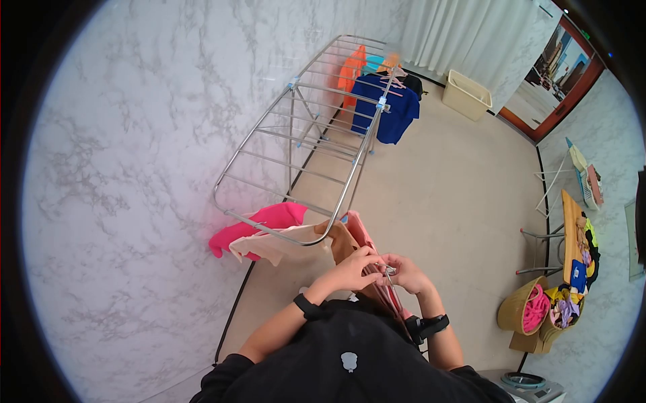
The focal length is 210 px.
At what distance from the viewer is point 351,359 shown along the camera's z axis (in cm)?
24.0

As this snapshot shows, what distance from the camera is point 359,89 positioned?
1.084 m

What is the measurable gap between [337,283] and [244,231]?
461 millimetres

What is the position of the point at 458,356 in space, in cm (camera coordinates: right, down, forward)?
(26.0, 30.1, 31.1)

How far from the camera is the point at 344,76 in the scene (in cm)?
120.2

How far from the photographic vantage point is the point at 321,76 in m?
1.194

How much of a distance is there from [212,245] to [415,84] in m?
1.508

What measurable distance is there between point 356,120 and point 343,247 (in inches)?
43.65

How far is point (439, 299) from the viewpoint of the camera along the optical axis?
1.259 ft

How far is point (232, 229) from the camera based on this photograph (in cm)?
70.3

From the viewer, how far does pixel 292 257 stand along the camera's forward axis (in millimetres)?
1337

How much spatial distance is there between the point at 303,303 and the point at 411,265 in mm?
248

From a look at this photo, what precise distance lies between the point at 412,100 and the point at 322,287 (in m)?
1.234

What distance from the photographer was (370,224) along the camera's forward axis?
1.630 m

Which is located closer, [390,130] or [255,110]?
[255,110]

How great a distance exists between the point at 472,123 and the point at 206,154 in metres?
2.685

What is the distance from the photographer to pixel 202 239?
761 mm

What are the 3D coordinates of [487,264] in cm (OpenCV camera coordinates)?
(142.4, 45.6, 155.6)

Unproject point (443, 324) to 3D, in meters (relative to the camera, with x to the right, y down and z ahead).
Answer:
(0.229, 0.231, 0.361)
